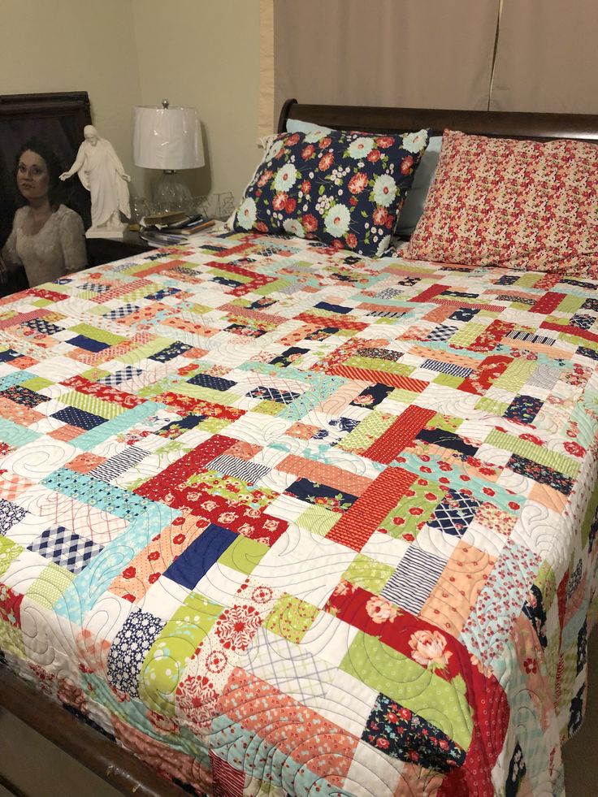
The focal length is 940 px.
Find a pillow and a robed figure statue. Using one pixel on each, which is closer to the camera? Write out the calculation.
Pillow: at (332, 187), depth ≈ 302.5 cm
Robed figure statue: at (102, 184), depth ≈ 371.5 cm
Compare the depths: 302.5 < 371.5
Answer: pillow
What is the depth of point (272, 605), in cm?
171.4
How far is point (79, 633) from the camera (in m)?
1.730
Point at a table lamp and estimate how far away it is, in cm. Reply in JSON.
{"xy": [168, 149], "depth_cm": 357.9}
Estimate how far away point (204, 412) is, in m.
2.122
